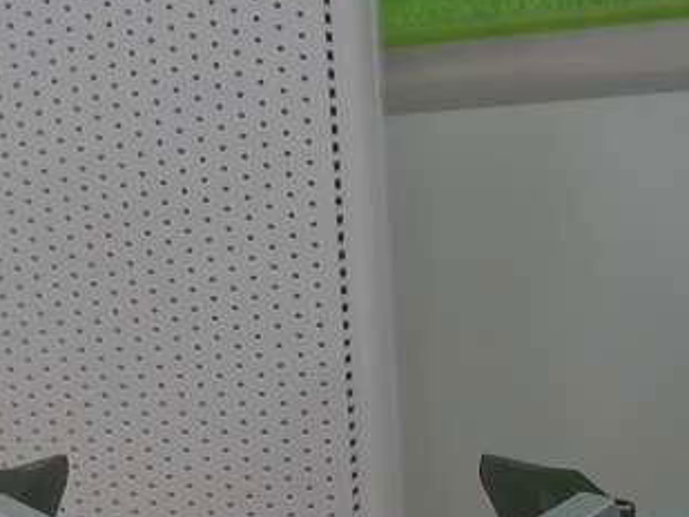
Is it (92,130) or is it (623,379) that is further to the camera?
(623,379)

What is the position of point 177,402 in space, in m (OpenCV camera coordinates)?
(-0.139, 0.120, 0.719)

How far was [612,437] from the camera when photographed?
3.917ft

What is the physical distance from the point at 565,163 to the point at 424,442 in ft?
1.348

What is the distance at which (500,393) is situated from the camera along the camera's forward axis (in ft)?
3.935

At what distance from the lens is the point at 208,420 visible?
0.719 m

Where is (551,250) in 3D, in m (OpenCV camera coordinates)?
(0.260, -0.009, 1.165)

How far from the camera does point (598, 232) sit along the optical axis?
3.795ft

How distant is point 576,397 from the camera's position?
119.0cm

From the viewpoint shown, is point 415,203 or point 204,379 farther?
point 415,203

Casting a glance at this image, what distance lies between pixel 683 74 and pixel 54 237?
0.790 metres

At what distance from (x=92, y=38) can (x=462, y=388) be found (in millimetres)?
721

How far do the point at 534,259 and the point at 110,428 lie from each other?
0.637 metres

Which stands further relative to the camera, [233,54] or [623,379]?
[623,379]

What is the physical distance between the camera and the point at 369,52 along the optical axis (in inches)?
27.17

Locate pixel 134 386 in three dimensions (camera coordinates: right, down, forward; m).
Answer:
(-0.176, 0.107, 0.721)

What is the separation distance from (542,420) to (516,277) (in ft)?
0.637

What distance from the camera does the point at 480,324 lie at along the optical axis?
118.9 centimetres

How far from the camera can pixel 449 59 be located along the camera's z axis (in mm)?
1140

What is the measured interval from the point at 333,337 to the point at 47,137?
0.283 metres

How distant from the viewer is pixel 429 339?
47.17 inches
